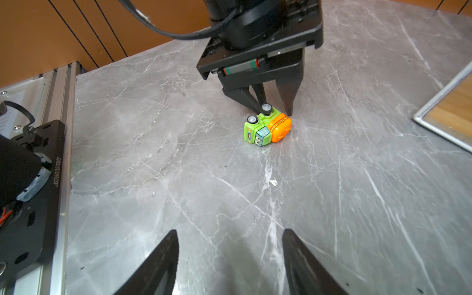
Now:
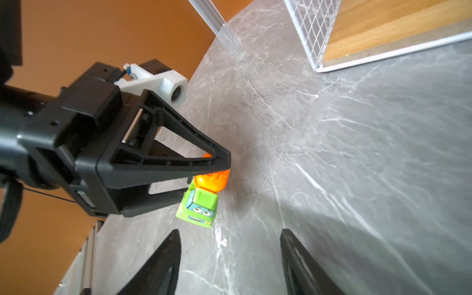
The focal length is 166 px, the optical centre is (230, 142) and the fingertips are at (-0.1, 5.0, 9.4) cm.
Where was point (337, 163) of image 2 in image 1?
[400, 191]
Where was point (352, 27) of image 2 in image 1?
[463, 111]
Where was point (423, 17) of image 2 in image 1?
out of view
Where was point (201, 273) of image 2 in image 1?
[242, 191]
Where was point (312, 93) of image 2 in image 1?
[399, 130]
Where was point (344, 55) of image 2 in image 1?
[448, 125]
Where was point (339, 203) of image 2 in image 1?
[392, 215]
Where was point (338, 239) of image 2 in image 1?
[383, 235]
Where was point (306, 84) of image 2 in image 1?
[395, 119]
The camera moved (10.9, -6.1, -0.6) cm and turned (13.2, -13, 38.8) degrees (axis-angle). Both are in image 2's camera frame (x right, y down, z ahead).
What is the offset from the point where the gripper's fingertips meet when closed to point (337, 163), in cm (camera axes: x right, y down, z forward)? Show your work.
Match in image 1: (400, 191)
Lens distortion: small
Without the rotation = (400, 191) rotated by (-13.2, 13, -38.8) degrees = (509, 75)
Parallax in x = 509 - 337 = 172 px
Pixels from centre = 509 - 230 = 279 px
Depth = (focal length * move right - pixels from centre * move ahead) / parallax = (166 * 10.9 - 279 * (-0.6)) / 172 = (1809.4 - (-167.4)) / 172 = 1976.8 / 172 = 11.5 cm
Right of the camera = (x - centre x) * depth / focal length = (337 - 230) * 11.5 / 166 = 7.4 cm
Down from the camera = (y - centre y) * depth / focal length = (163 - 142) * 11.5 / 166 = 1.5 cm
Offset = (right, down, depth) - fingertips = (7.4, 1.5, 11.5) - (-0.1, 5.0, 9.4) = (7.5, -3.5, 2.1) cm
Between the fingers? no
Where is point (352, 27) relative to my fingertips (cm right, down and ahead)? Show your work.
Match in image 1: (463, 111)
Lens distortion: small
Without the rotation = (463, 111) rotated by (-13.2, 13, -38.8) degrees = (480, -41)
Parallax in x = 480 - 352 = 128 px
Pixels from centre = 480 - 230 = 250 px
Depth = (focal length * move right - pixels from centre * move ahead) / parallax = (166 * 10.9 - 250 * (-0.6)) / 128 = (1809.4 - (-150)) / 128 = 1959.4 / 128 = 15.3 cm
Right of the camera ≈ 11.4 cm
Down from the camera ≈ -10.0 cm
Offset = (right, down, depth) - fingertips = (11.4, -10.0, 15.3) - (-0.1, 5.0, 9.4) = (11.5, -15.0, 5.9) cm
Between the fingers? no
